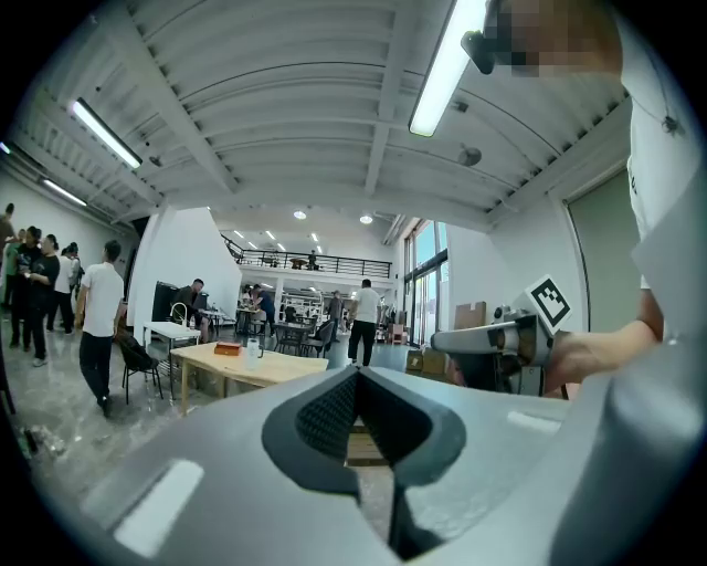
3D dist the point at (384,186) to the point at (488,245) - 1.84 metres
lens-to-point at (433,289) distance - 4.46 metres
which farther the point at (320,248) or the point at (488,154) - the point at (320,248)
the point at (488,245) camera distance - 2.17 metres
